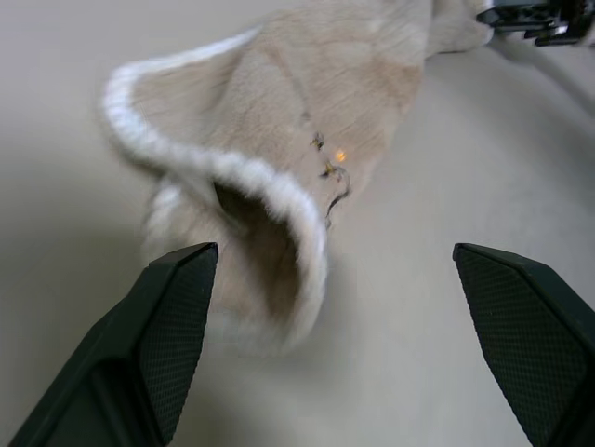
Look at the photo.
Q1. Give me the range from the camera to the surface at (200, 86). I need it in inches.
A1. 6.5 inches.

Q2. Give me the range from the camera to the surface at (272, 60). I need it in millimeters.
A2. 147 millimeters.

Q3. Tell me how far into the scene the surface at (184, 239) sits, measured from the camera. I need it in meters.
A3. 0.123 meters.

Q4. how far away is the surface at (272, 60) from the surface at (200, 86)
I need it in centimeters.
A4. 3.9 centimeters.

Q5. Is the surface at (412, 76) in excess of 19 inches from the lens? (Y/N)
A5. N.

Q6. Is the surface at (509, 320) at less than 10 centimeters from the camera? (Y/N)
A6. Y.

